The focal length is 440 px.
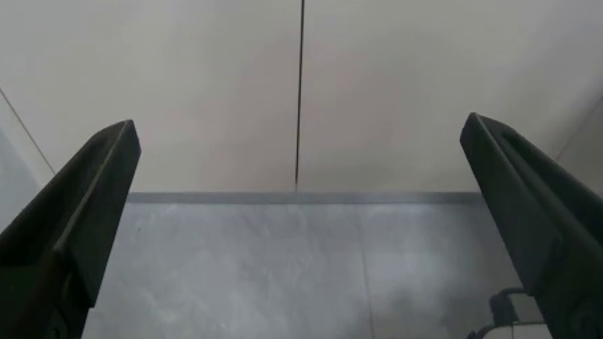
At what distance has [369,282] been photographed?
0.749m

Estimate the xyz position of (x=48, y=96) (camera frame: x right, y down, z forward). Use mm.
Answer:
(-319, -92, 522)

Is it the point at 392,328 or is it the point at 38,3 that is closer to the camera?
the point at 38,3

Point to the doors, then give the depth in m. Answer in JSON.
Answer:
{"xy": [447, 26], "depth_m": 0.495}

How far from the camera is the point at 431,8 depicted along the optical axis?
1.560 ft

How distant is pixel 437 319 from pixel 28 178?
2.236ft

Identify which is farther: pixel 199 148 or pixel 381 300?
pixel 381 300

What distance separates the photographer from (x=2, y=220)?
23.34 inches

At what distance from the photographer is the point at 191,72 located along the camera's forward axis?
1.693 ft

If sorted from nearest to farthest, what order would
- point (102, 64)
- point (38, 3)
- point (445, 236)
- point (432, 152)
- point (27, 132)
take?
point (38, 3) < point (102, 64) < point (27, 132) < point (432, 152) < point (445, 236)

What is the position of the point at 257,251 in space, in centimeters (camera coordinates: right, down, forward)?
(-7.9, 14.2, 76.2)

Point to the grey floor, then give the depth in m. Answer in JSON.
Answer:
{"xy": [244, 279], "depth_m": 0.729}

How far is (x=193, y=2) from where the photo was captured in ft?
1.454

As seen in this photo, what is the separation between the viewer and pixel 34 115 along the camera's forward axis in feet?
1.785

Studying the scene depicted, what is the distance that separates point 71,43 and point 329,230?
52.0cm

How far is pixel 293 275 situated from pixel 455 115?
1.190ft

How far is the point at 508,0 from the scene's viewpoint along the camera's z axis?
475 millimetres

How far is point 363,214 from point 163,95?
0.445 meters

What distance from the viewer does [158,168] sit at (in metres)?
0.653
